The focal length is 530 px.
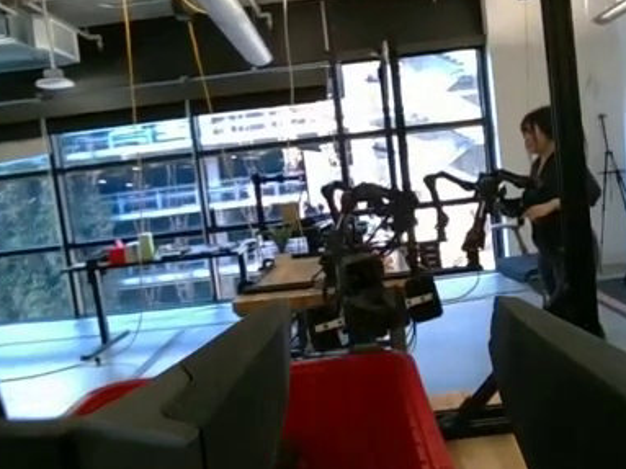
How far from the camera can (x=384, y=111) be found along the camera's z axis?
200.60 inches

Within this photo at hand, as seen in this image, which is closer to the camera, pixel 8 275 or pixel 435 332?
pixel 435 332

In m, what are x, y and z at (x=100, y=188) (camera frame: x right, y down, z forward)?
(-2.137, -0.463, 5.465)

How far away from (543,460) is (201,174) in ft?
17.888

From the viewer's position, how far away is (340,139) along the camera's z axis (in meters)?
5.154

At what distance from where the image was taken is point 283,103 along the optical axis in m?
5.308

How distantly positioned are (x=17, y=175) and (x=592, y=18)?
18.975 feet

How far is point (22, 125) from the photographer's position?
5.515 meters

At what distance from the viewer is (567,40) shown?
2.581 feet

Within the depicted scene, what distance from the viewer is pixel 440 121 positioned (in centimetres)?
518.0

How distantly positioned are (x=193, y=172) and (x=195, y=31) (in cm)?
139.8

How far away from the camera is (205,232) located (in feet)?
17.529

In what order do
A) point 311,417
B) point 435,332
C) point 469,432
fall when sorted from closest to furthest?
point 311,417 < point 469,432 < point 435,332

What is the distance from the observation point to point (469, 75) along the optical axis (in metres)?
5.126

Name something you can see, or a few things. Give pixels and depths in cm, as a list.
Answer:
- bin (358, 419): 72.6 cm

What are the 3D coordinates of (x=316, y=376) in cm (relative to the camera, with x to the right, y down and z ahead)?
(0.5, 19.4, 72.5)

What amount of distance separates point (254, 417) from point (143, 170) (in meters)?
5.661

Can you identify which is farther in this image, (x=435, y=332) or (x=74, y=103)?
(x=74, y=103)
